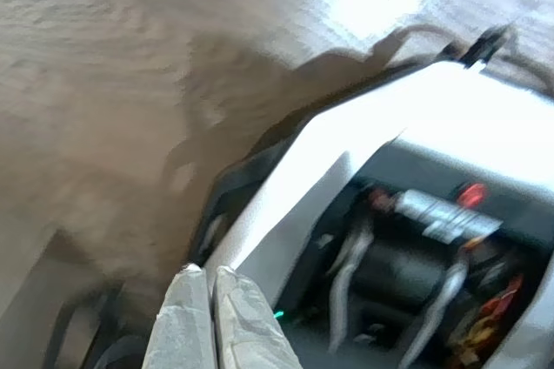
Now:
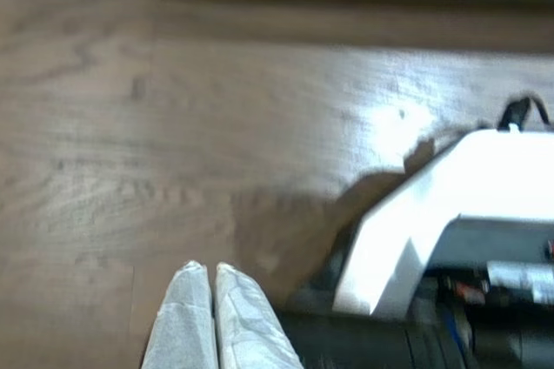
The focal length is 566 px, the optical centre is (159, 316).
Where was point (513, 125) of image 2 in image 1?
[479, 62]
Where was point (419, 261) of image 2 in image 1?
[346, 174]
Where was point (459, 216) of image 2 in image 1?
[397, 139]
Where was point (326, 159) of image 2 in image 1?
[299, 25]
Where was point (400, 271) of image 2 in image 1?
[326, 180]
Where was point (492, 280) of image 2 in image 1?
[400, 206]
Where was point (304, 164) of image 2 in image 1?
[276, 24]
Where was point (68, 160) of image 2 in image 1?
out of view
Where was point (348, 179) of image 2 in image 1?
[312, 52]
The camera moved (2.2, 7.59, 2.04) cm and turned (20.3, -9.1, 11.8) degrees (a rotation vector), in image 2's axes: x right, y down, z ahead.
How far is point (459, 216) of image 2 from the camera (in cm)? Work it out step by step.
Same point in image 1: (397, 139)
Lens distortion: small
Without the rotation = (397, 139) rotated by (-20.3, 9.1, -11.8) degrees = (470, 284)
Shift in y = 284 - 216 = 68 px
Pixels from centre = 284 - 316 = -32 px
Depth = (focal length * move down - pixels from centre * move ahead) / shift = (566 * 7.59 - (-32) * 2.04) / 68 = (4295.94 - (-65.28)) / 68 = 4361.22 / 68 = 64.1 cm
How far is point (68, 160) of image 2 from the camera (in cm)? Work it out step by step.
Same point in image 1: out of view, so can't triangulate
Estimated depth ≈ 97.6 cm
